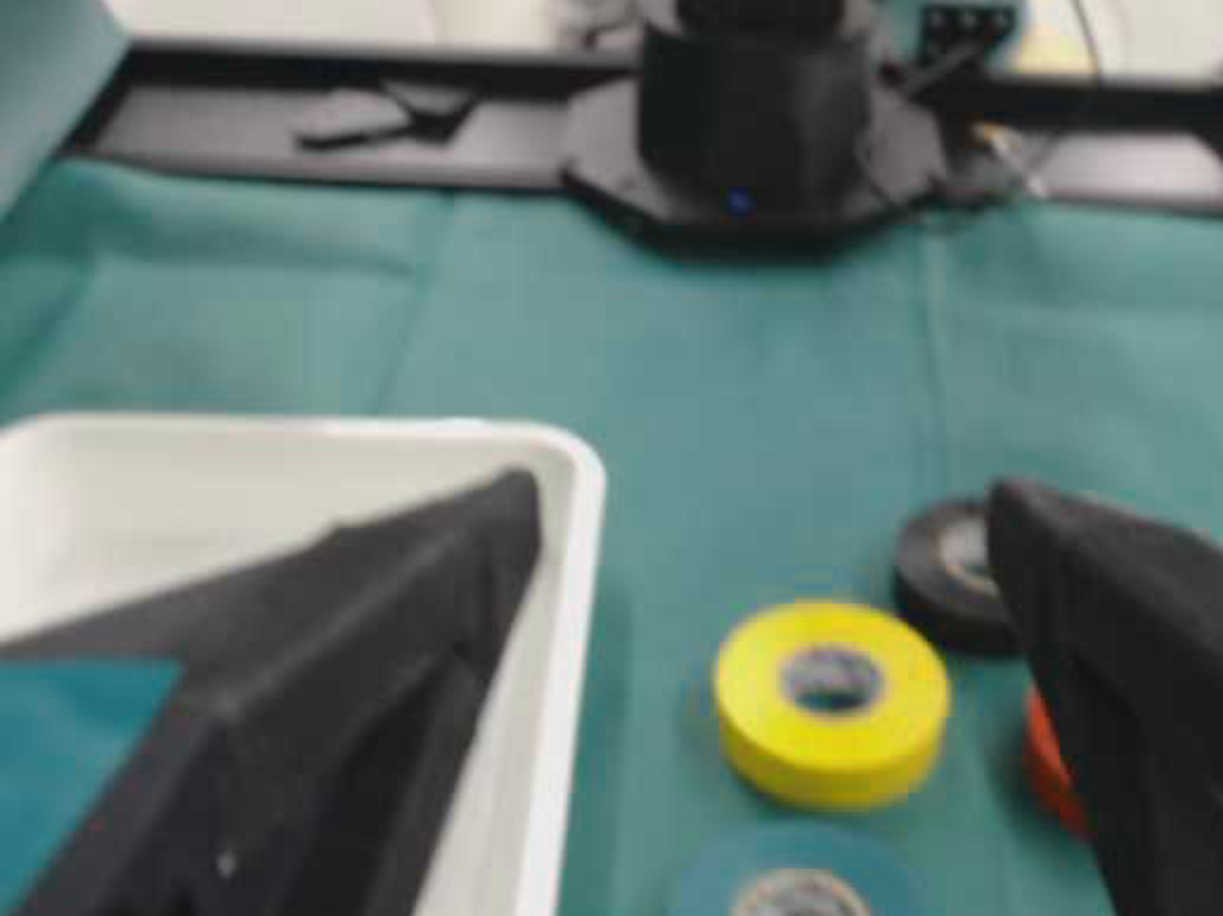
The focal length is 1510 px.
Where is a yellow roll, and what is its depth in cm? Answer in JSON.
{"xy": [833, 699], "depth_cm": 50.2}
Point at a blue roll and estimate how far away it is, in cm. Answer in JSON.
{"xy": [781, 888], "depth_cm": 42.0}
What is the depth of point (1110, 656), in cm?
13.7
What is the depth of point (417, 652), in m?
0.123
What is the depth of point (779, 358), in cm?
68.2
